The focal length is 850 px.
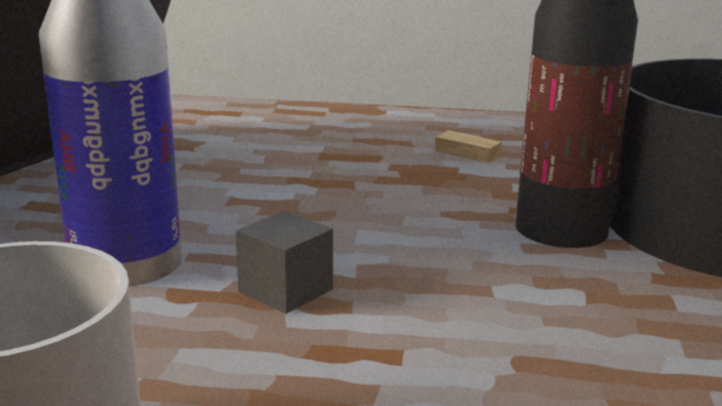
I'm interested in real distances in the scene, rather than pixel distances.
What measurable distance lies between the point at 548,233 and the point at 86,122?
0.282 meters

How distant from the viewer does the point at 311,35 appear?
0.974m

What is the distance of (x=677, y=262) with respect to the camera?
1.665 feet

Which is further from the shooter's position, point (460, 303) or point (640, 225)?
point (640, 225)

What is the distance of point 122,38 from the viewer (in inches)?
16.68

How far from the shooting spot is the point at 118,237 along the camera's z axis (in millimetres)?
459

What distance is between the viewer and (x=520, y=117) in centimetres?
79.8

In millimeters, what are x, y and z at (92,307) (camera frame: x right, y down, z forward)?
(-107, 42, 337)

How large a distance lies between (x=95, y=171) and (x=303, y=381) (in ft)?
0.523

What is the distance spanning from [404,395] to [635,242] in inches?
8.77

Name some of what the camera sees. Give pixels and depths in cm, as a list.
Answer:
- block (468, 147): 68.1 cm

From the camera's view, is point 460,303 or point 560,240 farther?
point 560,240

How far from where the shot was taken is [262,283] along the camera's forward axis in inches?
17.79

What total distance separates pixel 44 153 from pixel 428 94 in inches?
18.37

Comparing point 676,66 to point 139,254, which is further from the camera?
point 676,66

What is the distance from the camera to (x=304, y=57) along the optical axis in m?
0.984

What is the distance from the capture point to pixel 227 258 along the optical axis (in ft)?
1.661

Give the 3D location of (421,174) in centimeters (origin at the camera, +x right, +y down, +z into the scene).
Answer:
(4.7, -2.2, 64.8)
